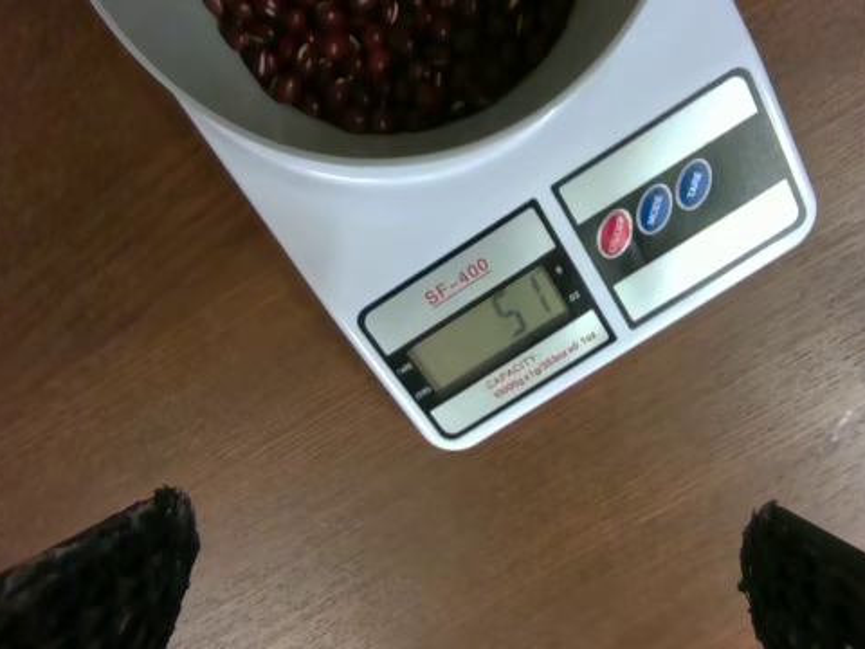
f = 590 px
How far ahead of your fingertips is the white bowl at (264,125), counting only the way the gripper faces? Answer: 6.2cm
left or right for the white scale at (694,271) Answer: right
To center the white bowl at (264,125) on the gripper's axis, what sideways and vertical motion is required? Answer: 4.6cm to the left, then 5.6cm up
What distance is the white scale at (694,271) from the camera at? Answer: 19.4cm
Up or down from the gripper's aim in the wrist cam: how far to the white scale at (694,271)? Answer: 0.3cm up
